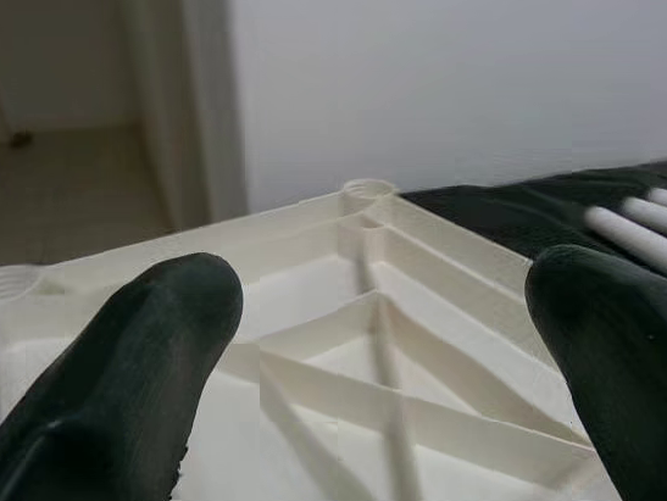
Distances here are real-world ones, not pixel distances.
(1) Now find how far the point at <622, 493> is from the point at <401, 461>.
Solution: My estimate is 15.6 cm.
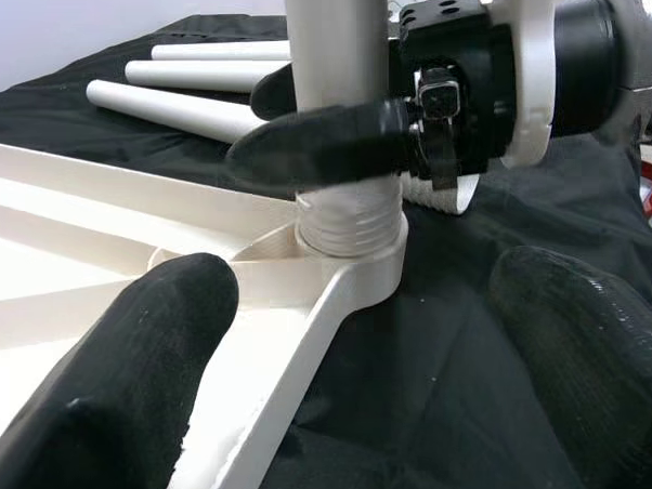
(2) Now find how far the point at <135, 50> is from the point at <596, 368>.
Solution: My estimate is 62.7 cm.
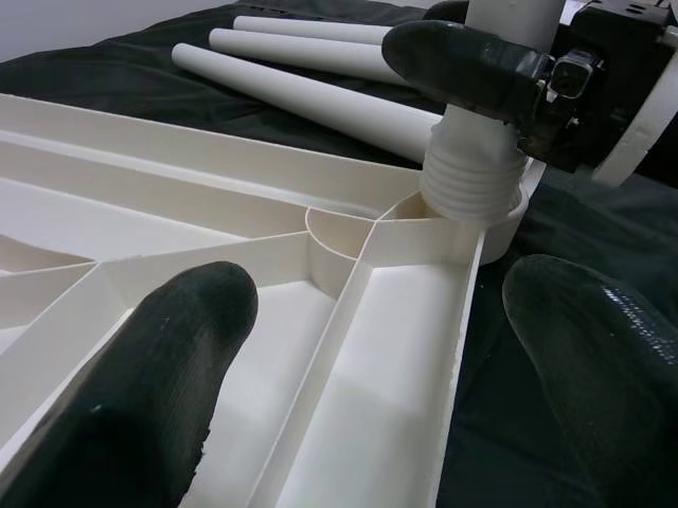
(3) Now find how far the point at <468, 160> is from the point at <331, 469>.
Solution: My estimate is 13.6 cm.
